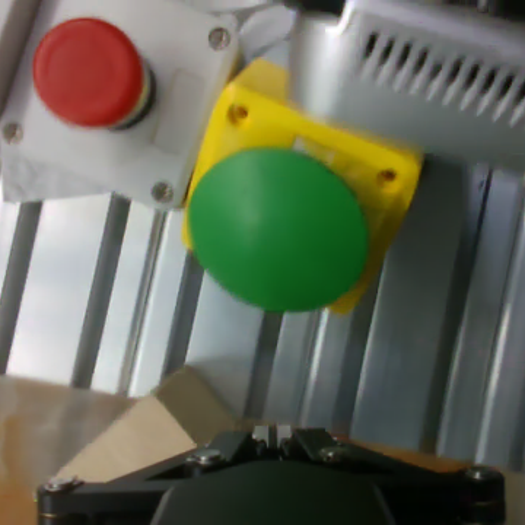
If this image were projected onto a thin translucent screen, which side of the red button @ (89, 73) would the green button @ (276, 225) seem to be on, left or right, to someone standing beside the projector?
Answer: right
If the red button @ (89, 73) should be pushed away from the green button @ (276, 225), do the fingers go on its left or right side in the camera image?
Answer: right
